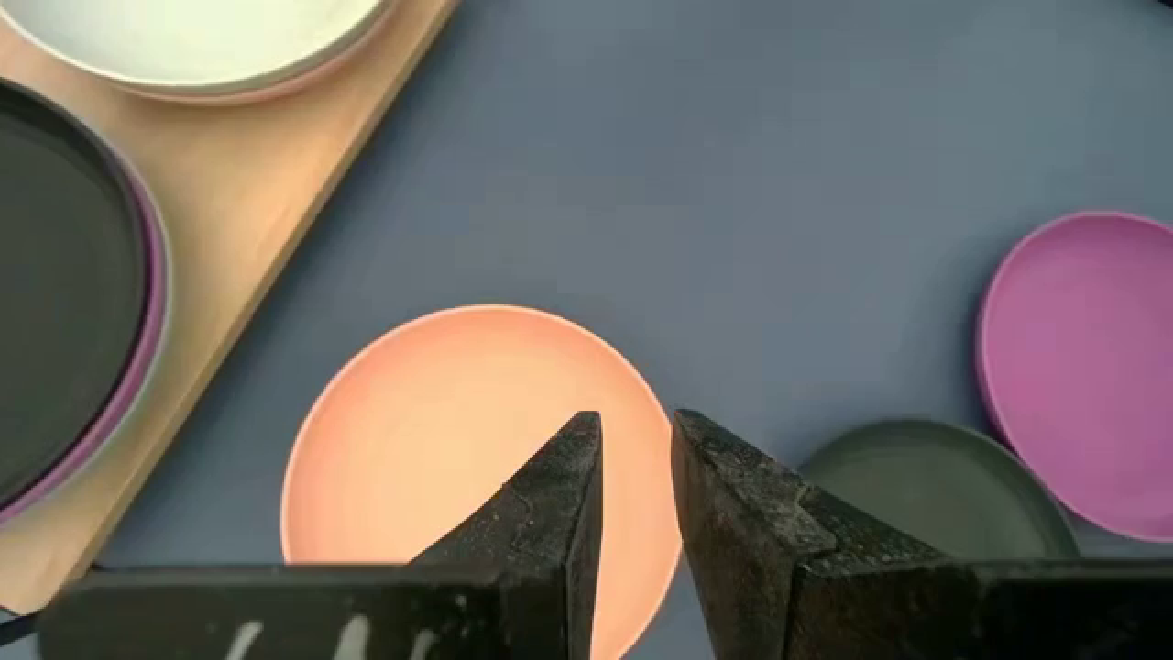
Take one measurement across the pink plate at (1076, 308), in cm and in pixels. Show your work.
True span ≈ 17.9 cm
Edges: (1074, 215), (1074, 510)
Apparent span = 510 - 215 = 295 px
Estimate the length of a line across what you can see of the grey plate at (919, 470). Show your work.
True span ≈ 13.9 cm
Edges: (847, 435), (1076, 549)
Apparent span = √((1076 - 847)² + (549 - 435)²) = 256 px
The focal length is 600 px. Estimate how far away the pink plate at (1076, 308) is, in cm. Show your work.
Distance = focal length · true span / apparent span = 600 · 17.9 / 295 = 36.4 cm
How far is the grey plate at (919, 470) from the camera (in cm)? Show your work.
Distance = focal length · true span / apparent span = 600 · 13.9 / 256 = 32.6 cm
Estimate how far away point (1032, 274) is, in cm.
37.1
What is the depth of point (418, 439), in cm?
30.6
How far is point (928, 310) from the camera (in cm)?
36.5
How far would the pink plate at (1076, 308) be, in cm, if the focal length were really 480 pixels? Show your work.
Distance = focal length · true span / apparent span = 480 · 17.9 / 295 = 29.1 cm
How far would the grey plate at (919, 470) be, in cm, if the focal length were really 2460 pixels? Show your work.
Distance = focal length · true span / apparent span = 2460 · 13.9 / 256 = 133.6 cm
